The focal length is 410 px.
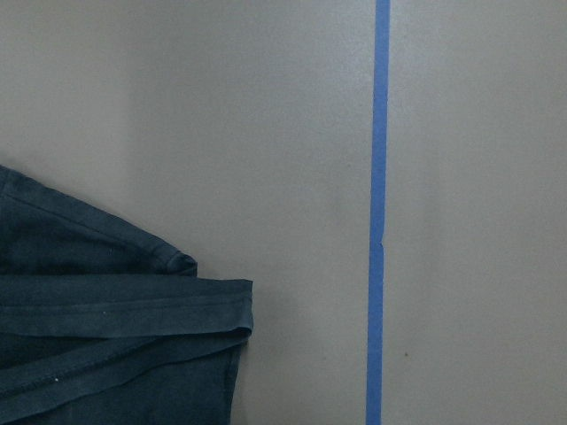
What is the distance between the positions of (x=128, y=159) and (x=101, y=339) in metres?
0.124

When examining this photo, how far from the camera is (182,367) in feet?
0.886

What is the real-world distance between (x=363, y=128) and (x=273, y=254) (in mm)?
109

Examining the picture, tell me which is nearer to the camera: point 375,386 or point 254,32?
point 375,386

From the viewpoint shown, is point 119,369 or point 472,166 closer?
point 119,369

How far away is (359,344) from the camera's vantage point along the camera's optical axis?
0.902 feet

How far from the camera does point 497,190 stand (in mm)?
282

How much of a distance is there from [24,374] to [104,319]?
62mm

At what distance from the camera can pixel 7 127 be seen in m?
0.299

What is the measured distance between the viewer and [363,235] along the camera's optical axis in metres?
0.282

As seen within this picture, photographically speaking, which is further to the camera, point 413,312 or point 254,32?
point 254,32

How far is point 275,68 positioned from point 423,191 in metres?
0.137

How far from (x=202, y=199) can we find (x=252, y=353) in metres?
0.111

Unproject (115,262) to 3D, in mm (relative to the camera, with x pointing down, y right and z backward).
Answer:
(35, -116, -282)

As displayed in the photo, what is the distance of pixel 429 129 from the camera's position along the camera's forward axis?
288 mm

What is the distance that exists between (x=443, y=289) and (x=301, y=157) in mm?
132

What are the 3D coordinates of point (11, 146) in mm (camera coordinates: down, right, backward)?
(-47, -199, -297)

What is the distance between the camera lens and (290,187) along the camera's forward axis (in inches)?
11.31

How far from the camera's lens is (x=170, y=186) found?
0.953ft

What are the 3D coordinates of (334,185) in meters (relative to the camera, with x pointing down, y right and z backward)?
(-0.018, 0.035, -0.286)

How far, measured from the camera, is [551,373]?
0.882 feet
